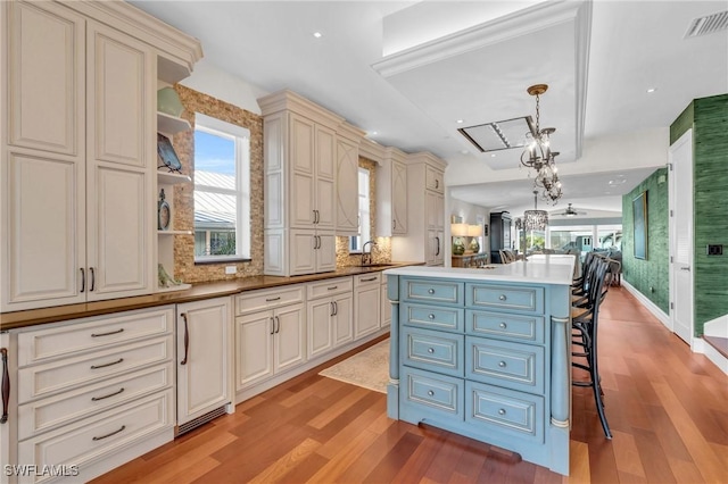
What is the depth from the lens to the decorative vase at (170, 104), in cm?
257.8
